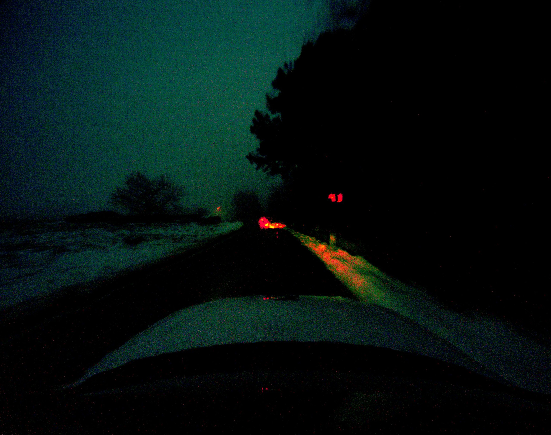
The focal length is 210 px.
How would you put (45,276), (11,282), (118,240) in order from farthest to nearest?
(118,240) > (45,276) > (11,282)

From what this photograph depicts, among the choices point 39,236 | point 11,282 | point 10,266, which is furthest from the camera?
point 39,236

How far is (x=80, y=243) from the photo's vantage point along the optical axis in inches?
422

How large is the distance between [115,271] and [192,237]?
31.2 ft

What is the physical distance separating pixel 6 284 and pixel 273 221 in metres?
19.9

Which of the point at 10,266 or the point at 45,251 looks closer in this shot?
the point at 10,266

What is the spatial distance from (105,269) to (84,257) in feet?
8.94

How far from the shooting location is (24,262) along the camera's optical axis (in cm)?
644

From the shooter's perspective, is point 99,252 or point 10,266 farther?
point 99,252

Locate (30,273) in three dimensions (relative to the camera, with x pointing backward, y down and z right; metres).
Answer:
(-5.37, 1.48, -6.48)

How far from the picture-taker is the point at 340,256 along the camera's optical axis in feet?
25.3

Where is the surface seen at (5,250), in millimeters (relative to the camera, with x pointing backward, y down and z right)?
(-8392, 1376, -11148)

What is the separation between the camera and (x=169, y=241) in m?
11.7

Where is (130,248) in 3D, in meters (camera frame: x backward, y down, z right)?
(-9.27, 1.42, -6.70)

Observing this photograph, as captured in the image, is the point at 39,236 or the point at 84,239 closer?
the point at 84,239

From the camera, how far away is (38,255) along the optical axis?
779cm

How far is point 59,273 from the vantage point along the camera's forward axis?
5483 millimetres

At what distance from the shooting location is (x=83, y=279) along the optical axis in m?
4.93

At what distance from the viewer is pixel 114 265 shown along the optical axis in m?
6.33

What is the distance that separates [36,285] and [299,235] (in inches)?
520

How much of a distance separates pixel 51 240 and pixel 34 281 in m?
10.6

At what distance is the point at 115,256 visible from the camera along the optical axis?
7.67 m

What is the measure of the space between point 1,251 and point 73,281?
7013mm
